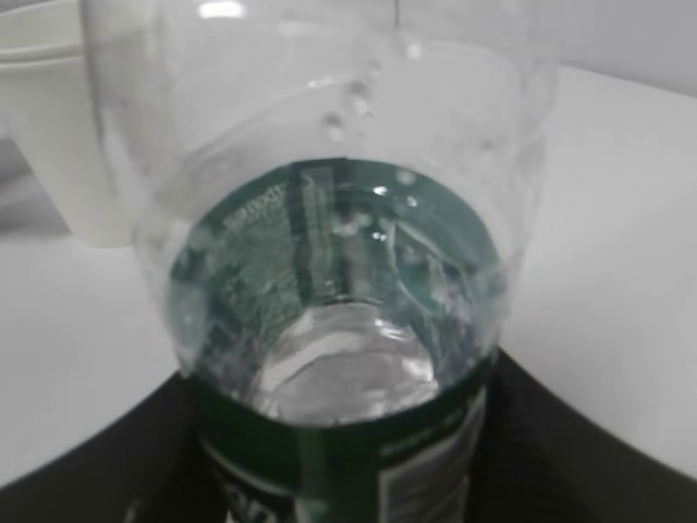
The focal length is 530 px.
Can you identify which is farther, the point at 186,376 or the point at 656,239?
the point at 656,239

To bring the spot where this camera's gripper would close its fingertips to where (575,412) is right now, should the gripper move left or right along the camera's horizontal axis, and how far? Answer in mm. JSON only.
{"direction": "right", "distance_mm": 35}

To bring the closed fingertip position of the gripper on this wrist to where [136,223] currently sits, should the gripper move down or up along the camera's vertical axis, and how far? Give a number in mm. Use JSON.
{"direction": "up", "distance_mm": 34}

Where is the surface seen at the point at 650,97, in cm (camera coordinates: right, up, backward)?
(18.8, 9.0, -33.8)

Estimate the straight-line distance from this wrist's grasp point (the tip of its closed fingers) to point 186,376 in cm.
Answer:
3.9

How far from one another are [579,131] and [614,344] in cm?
17.0

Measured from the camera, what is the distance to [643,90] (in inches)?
13.62

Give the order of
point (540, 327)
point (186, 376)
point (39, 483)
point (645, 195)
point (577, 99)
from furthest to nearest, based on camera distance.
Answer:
point (577, 99) > point (645, 195) > point (540, 327) > point (186, 376) > point (39, 483)

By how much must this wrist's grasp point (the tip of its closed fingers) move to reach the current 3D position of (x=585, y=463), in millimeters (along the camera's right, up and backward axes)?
(30, -2, 54)

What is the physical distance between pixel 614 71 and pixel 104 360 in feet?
1.177

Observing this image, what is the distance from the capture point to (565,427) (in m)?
0.076

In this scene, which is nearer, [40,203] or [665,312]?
[665,312]

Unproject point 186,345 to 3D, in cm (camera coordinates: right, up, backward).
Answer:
(-5.8, -3.7, -18.9)

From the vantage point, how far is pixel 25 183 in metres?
0.324

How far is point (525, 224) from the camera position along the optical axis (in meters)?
0.242

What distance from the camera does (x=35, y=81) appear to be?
19.2 cm

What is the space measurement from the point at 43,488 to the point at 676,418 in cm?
16.2

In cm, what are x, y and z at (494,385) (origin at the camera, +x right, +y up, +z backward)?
(2.4, -2.4, -8.8)

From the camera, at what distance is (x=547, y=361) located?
17.7cm

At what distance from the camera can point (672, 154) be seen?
0.279 m

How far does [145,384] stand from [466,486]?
127 mm

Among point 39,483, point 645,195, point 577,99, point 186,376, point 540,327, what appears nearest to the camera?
point 39,483

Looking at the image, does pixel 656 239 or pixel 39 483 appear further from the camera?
pixel 656 239

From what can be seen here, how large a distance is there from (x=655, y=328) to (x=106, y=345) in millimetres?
198

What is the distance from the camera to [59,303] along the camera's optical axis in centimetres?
22.7

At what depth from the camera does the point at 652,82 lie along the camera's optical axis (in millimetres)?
352

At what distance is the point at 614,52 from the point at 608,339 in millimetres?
258
